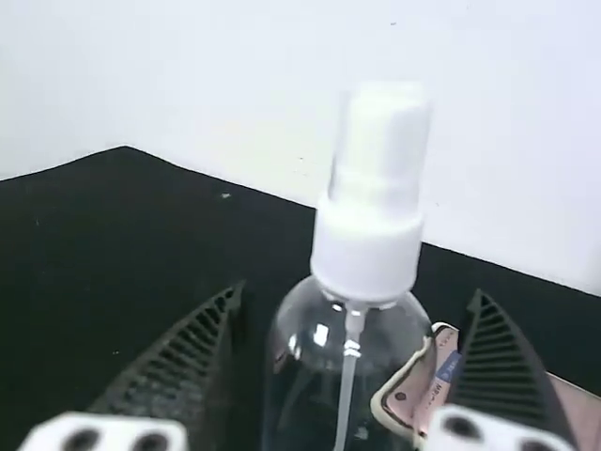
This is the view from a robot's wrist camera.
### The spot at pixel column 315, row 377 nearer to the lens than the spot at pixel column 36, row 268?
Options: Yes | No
Yes

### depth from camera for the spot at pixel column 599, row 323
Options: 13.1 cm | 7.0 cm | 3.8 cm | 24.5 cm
24.5 cm

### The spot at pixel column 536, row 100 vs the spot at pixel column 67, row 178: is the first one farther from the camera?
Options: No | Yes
No

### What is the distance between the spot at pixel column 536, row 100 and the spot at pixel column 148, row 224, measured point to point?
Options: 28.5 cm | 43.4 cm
28.5 cm

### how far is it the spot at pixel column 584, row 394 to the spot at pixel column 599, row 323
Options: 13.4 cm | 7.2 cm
7.2 cm

